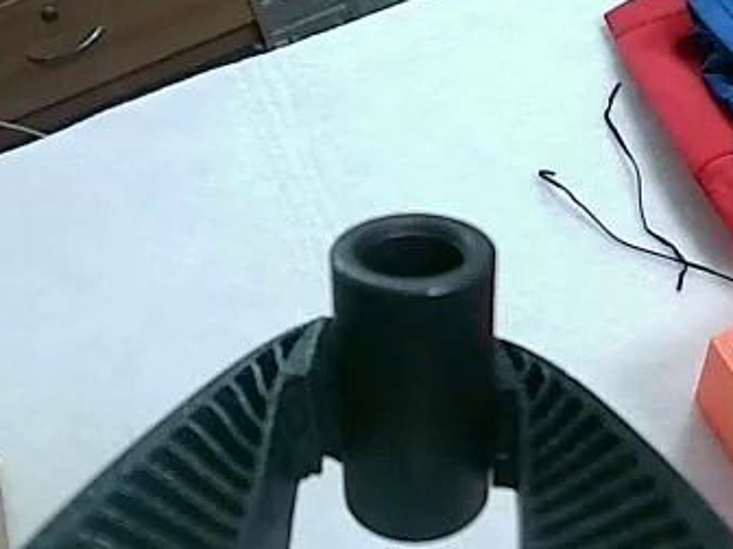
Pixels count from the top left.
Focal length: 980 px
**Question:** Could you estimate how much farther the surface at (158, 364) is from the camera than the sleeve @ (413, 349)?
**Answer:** roughly 25.9 cm

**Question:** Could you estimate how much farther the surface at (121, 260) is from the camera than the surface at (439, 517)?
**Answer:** roughly 26.9 cm

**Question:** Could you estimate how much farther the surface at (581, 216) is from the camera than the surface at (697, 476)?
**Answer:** roughly 5.3 cm

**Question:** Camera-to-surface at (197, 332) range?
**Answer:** roughly 38.2 cm

